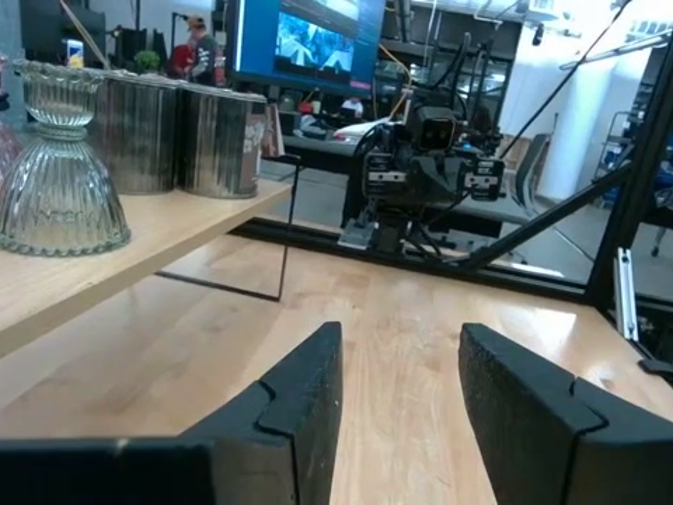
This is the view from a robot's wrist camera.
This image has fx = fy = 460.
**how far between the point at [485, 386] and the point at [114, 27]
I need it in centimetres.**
372.7

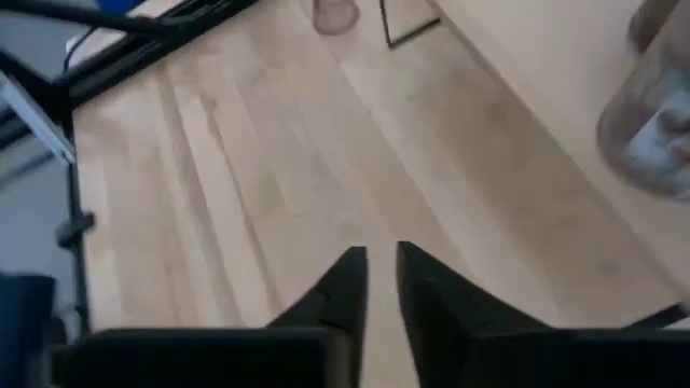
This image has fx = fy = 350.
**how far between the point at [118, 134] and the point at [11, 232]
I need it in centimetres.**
21.3

